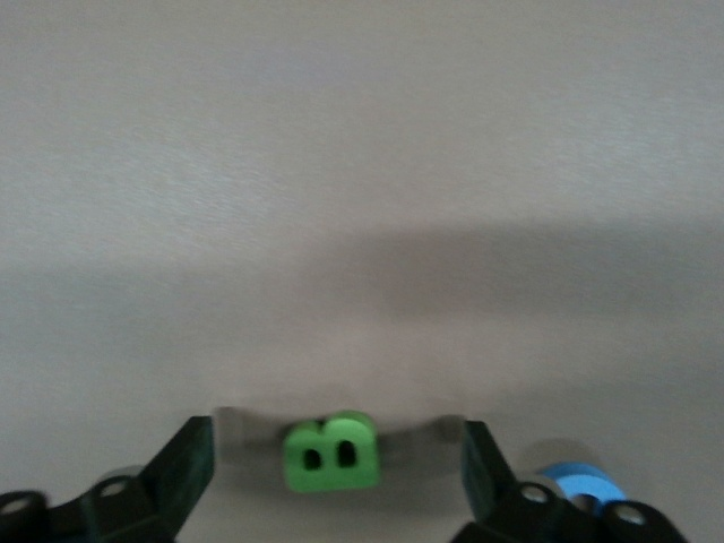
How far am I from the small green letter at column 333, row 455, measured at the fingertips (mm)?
It measures 15 mm.
